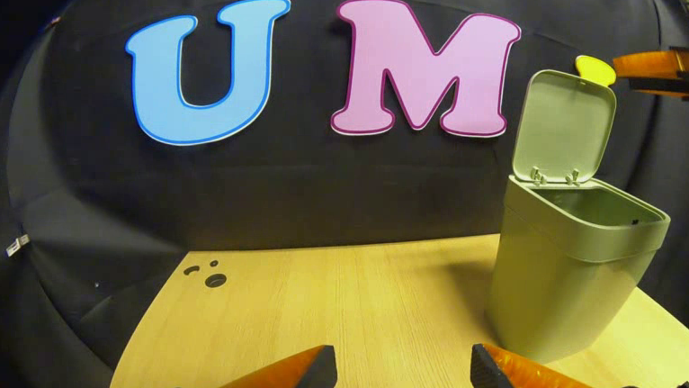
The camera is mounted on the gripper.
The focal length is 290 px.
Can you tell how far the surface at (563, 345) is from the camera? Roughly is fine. 28 centimeters
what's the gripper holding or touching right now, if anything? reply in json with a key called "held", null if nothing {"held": null}
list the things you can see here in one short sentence there's a wooden table, a green bin with a lid, a blue letter and a pink letter on a black backdrop, and orange gripper fingers.
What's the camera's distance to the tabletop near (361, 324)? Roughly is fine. 45 centimeters
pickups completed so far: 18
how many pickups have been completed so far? 18 pickups
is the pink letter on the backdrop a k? no, it's an m
